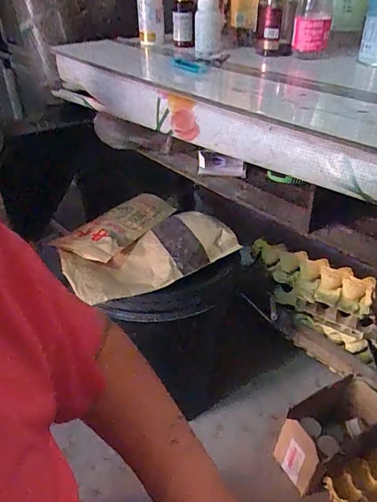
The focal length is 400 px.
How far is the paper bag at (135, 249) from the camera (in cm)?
80.4
